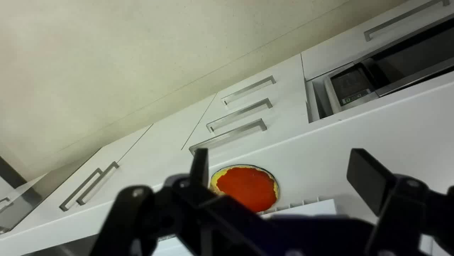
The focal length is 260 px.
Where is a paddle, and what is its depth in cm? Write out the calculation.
Location: (247, 188)
Endpoints: (218, 170), (277, 199)
Size in the image = sqrt((277 - 218)^2 + (199 - 170)^2) = 66 px
Actual size ≈ 16.2 cm
Depth = focal length * actual size / size in the image = 260 * 16.2 / 66 = 63.8 cm
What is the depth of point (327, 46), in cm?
113.1
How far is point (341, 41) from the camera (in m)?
1.088
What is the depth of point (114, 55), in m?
1.558
